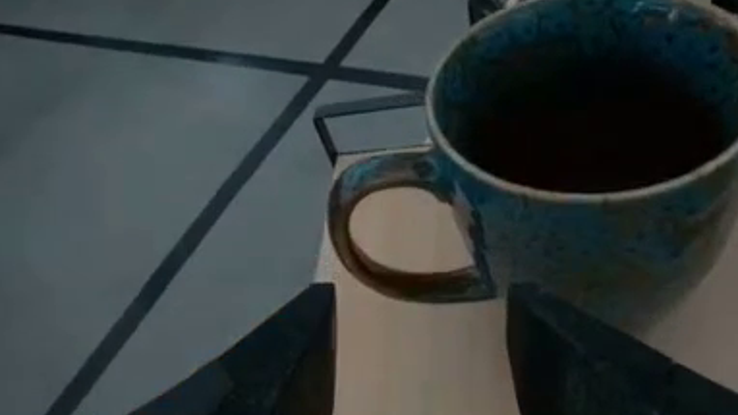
Which of pixel [130, 296] or pixel [215, 14] is the shorter distance from the camera?
Pixel [130, 296]
in the picture how much farther away pixel [41, 193] is than pixel [470, 176]
Roughly 6.3 feet
Let me check the distance from pixel [130, 296] to pixel [215, 14].
Roughly 4.6 feet
What is the distance between pixel [41, 193] and pixel [493, 309], measured point to point?
Roughly 7.0 feet
Find the distance between pixel [12, 141] and the camera.
Roughly 7.7 feet
Can you tell how far pixel [493, 309] is from the camera?
Roughly 0.9 feet
